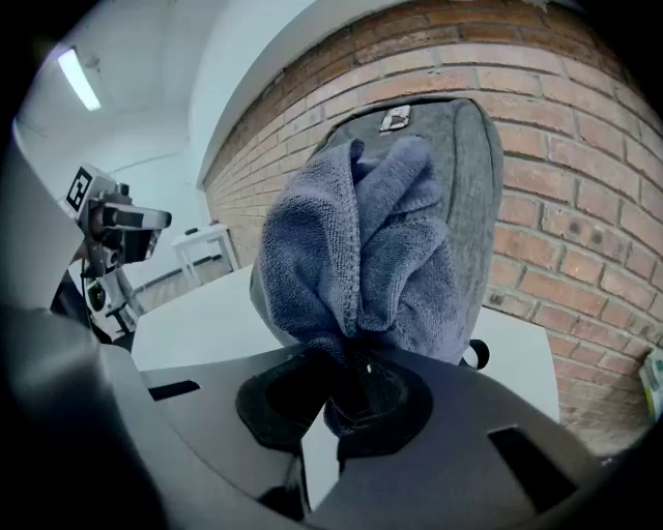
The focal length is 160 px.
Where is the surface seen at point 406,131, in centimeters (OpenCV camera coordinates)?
(7.7, -14.8, 13.7)

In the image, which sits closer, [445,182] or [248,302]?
[445,182]

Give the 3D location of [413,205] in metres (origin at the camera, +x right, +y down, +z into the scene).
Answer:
(0.053, -0.041, 0.101)

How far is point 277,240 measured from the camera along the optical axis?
0.307 ft

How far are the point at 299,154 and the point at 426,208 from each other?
1.608ft

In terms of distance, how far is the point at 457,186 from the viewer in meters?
0.091

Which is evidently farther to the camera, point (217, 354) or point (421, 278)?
point (217, 354)

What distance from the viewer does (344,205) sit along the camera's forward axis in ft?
0.285

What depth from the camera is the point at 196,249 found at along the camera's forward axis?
244.6cm

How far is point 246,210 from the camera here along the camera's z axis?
0.902 metres

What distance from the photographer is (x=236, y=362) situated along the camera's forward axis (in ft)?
0.203

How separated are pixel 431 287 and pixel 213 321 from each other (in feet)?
1.257

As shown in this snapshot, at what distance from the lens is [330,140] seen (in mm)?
246

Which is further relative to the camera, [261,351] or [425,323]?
[261,351]

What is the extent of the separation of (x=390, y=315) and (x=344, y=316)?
2.8 centimetres

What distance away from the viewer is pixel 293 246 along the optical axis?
0.313ft

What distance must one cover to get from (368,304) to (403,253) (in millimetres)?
38

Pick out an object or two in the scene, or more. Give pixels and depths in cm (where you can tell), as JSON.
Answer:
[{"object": "bunched cloth", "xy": [351, 247], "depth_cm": 8.8}, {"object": "backpack", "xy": [471, 155]}]
